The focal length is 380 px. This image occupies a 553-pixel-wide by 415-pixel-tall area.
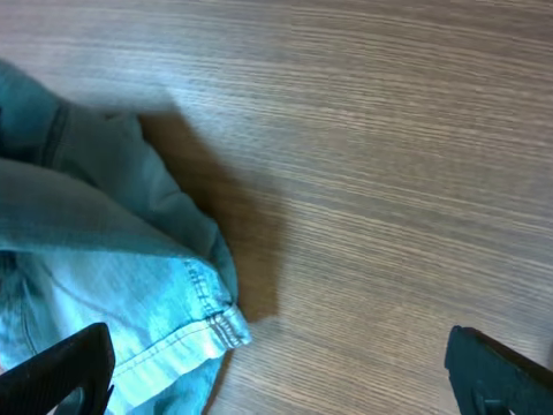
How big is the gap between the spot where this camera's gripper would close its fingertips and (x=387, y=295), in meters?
0.175

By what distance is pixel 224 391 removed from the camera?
297mm

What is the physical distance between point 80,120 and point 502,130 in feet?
0.904

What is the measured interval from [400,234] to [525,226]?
0.074 m

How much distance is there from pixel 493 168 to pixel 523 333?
104mm

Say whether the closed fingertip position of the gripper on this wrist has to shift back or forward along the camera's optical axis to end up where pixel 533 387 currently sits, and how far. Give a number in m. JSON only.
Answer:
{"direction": "back", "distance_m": 0.032}

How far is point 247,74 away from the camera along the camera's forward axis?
27.4cm

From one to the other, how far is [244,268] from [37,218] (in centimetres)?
13.9

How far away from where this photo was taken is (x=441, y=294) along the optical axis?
0.240 metres

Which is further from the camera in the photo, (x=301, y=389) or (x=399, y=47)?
(x=301, y=389)

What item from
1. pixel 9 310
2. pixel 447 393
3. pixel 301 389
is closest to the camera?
pixel 447 393

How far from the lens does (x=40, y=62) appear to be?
0.336 m

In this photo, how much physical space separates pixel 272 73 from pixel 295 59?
0.019 metres

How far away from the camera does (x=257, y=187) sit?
0.277 meters

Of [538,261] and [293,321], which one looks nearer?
[538,261]

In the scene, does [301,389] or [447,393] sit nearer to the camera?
[447,393]

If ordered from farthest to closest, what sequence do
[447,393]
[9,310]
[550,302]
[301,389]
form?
[9,310] → [301,389] → [447,393] → [550,302]

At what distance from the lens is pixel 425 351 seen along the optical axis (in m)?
0.246

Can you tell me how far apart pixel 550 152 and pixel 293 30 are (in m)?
0.183

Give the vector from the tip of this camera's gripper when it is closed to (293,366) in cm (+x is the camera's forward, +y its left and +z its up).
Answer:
(18.2, -1.0, -8.3)

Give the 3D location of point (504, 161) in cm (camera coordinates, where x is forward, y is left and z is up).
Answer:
(22.4, -14.0, 2.8)

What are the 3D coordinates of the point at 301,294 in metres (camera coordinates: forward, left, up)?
(0.271, -0.018, -0.063)

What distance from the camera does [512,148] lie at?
0.222 meters

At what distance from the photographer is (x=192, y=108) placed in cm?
29.0

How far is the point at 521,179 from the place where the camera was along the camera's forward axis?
0.222 metres

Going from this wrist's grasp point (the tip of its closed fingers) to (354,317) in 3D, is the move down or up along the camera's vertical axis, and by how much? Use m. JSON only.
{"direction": "down", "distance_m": 0.042}

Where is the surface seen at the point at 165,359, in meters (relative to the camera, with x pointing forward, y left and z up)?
(0.259, 0.076, -0.104)
